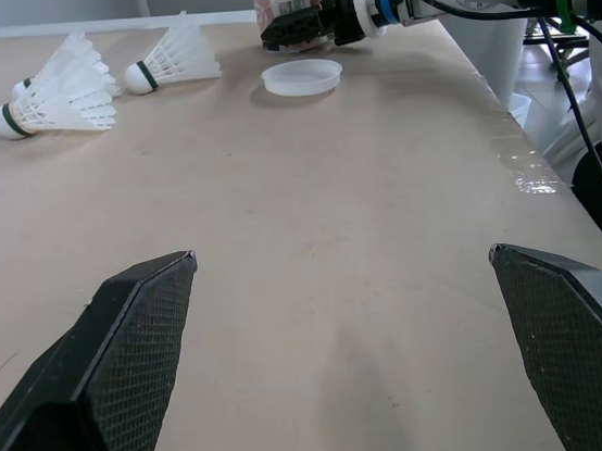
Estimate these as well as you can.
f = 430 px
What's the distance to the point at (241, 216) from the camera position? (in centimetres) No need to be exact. 22cm
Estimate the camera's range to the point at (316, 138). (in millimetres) 290mm
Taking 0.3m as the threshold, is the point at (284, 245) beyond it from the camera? No
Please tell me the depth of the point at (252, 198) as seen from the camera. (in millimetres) 236mm
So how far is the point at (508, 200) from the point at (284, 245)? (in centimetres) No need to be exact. 12cm
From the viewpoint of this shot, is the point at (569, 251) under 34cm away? Yes
